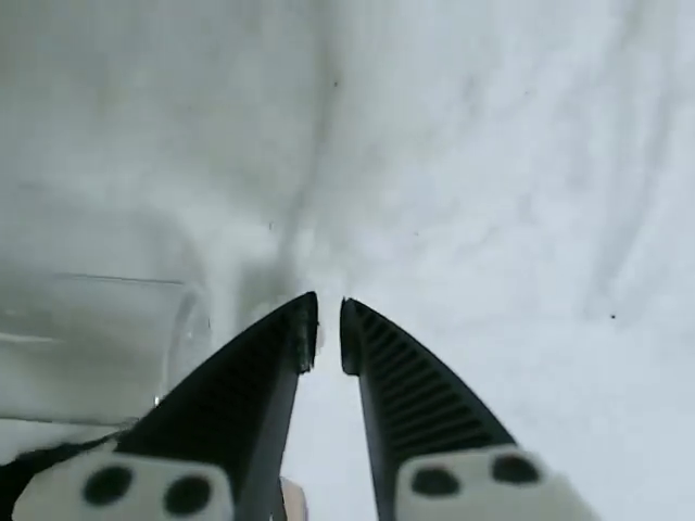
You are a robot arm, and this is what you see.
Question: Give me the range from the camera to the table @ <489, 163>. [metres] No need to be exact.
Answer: Around 0.13 m

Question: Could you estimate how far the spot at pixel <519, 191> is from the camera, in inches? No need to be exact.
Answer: Around 5 in

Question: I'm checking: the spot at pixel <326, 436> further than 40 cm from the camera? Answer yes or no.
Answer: No

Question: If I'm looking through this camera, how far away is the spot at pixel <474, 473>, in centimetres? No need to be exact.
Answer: Around 8 cm

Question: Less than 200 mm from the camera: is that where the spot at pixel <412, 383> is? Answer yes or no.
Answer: Yes

